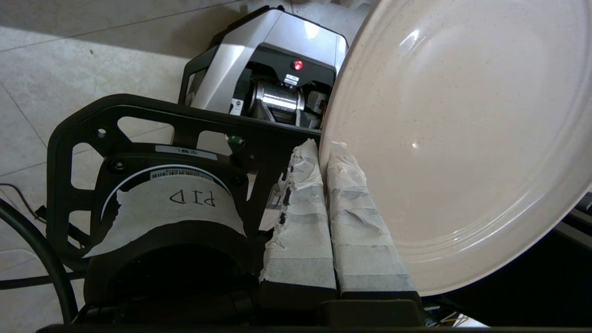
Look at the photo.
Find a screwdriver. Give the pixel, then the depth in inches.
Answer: I don't see a screwdriver.
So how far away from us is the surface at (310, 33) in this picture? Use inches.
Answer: The surface at (310, 33) sits about 32.7 inches away.
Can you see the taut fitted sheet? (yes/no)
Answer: No.
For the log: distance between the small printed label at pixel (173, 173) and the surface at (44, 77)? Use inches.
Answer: Around 39.9 inches.
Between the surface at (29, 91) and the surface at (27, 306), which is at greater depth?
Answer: The surface at (27, 306) is further away.
